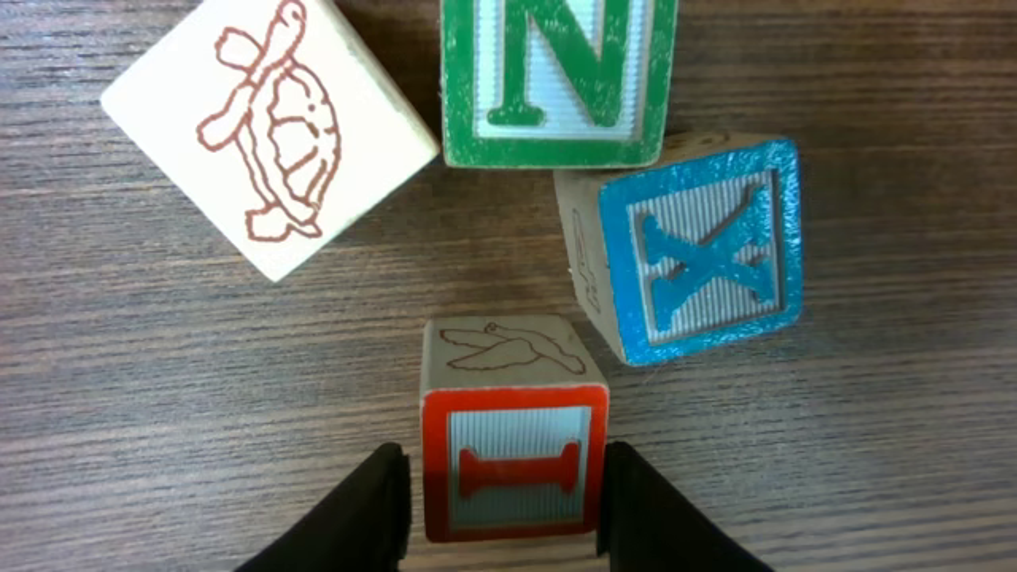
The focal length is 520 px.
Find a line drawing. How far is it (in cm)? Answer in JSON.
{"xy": [277, 119], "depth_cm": 6.4}
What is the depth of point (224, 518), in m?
0.116
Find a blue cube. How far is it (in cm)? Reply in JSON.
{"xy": [684, 228], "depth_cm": 7.4}
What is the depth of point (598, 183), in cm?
7.2
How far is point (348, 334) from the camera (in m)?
0.105
